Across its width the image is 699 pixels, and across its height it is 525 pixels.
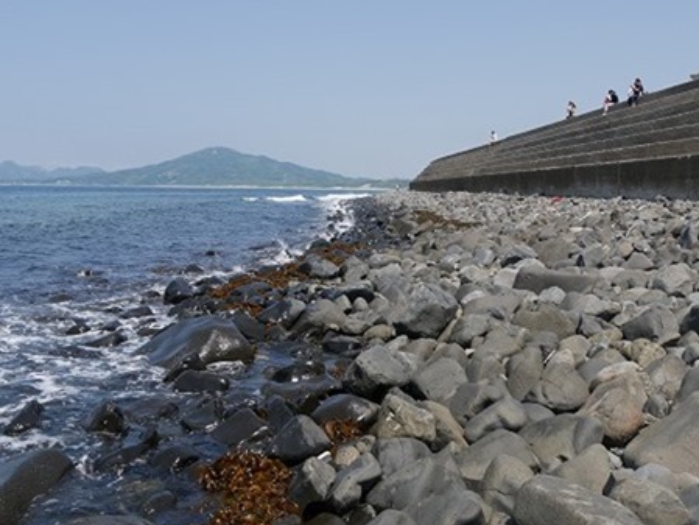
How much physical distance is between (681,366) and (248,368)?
407 centimetres

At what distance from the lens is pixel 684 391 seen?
4124 millimetres

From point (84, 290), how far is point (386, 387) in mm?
9118

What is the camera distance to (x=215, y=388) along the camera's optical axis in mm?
6466

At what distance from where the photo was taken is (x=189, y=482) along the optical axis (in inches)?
181

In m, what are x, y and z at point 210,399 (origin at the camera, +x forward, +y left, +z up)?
(6.03, 1.15, -1.13)

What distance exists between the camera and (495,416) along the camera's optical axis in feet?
14.0

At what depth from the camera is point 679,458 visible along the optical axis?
3.40m

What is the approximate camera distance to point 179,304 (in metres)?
10.8

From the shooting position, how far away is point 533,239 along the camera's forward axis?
38.6ft

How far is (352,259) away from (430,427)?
27.2ft

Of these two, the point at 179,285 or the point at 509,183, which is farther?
the point at 509,183

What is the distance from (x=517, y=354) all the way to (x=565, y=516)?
237 cm

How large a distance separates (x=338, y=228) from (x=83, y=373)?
68.4ft

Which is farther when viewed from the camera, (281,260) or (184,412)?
(281,260)

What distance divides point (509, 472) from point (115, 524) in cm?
199

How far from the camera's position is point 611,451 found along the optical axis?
3.85 m

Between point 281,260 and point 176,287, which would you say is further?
point 281,260

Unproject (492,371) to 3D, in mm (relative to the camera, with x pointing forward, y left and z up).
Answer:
(5140, -1008, -767)

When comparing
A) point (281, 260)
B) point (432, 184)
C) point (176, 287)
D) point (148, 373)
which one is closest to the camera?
point (148, 373)

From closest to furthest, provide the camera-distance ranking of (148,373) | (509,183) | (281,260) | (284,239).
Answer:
(148,373), (281,260), (284,239), (509,183)

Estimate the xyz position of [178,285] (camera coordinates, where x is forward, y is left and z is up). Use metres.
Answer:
(11.41, 2.69, -0.37)

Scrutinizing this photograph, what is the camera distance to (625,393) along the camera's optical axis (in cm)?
402
